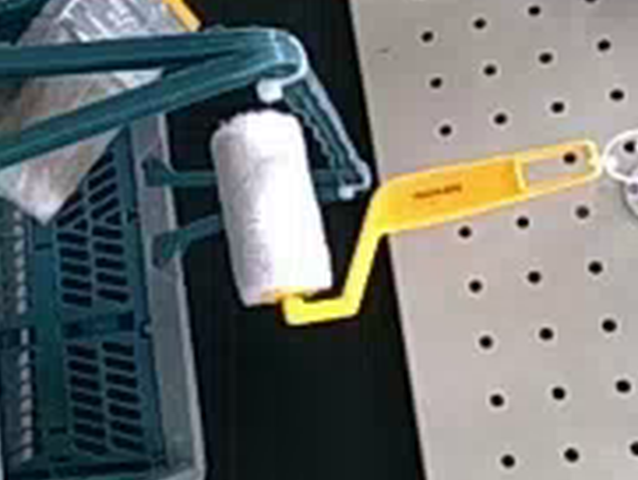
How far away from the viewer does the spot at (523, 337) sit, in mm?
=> 398 mm
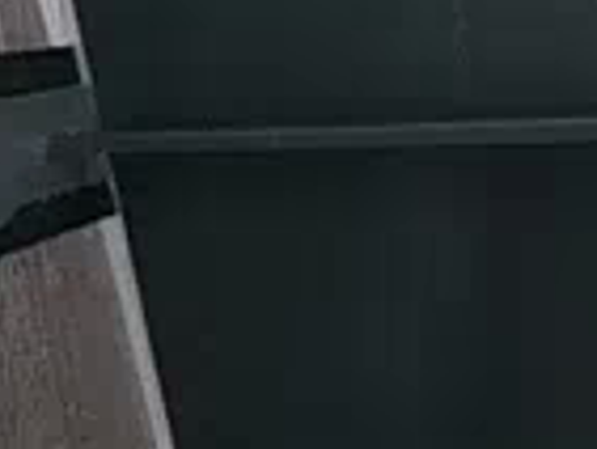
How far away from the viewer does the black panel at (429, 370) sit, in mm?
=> 389 mm
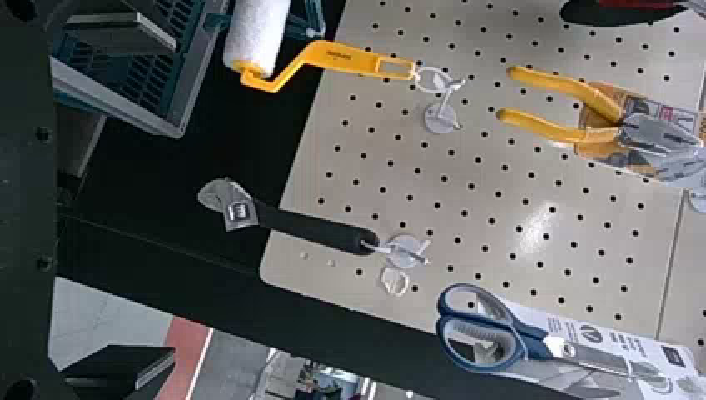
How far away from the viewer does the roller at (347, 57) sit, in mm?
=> 304 mm
